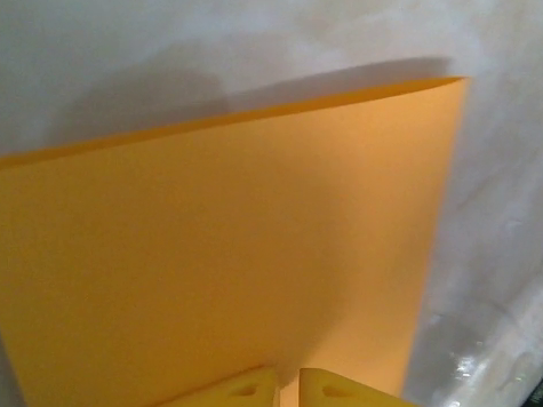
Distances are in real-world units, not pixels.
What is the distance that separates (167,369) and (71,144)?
39 millimetres

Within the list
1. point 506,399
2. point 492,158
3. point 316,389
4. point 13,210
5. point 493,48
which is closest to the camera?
point 13,210

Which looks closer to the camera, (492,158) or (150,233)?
(150,233)

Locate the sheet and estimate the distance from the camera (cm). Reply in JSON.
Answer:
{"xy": [214, 256], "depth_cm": 7.0}

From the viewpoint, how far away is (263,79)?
0.07 meters

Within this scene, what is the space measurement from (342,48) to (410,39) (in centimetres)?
2.1

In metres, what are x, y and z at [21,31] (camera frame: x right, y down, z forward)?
(-0.025, -0.017, 0.047)

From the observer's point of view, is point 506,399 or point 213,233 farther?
point 506,399

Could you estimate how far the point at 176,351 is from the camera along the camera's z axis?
7.2 centimetres

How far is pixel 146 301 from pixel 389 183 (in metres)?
0.06

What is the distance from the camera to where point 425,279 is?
4.88 inches

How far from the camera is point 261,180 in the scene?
71mm

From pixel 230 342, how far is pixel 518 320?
219 mm

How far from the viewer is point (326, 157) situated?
7.9 cm

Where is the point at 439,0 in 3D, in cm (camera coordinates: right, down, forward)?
(3.4, -4.1, 9.2)

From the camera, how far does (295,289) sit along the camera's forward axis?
87 mm

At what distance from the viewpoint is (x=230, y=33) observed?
63mm

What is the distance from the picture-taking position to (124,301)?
62 mm
